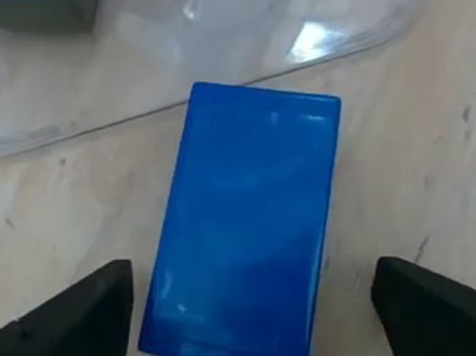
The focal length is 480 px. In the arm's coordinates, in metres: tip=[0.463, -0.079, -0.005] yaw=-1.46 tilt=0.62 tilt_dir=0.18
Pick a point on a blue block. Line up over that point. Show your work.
Blue block: pixel (242, 229)
Spot straight below the gripper: (254, 273)
Error right in the image ~ -0.002 m
Error up in the image ~ 0.008 m
Image right, in the arm's axes = (cos(yaw), sin(yaw)) = (cos(-1.46), sin(-1.46)) = (0.111, -0.994)
Image up, in the arm's axes = (-sin(yaw), cos(yaw)) = (0.994, 0.111)
Move = error right * image right + error up * image up = -0.002 * (0.111, -0.994) + 0.008 * (0.994, 0.111) = (0.008, 0.003) m
New position = tip + move = (0.463, -0.079) + (0.008, 0.003) = (0.471, -0.076) m
Distance to move = sqrt(0.008**2 + 0.003**2) = 0.009 m
Lined up before moving (within 0.02 m)? 0.009 < 0.02, so yes
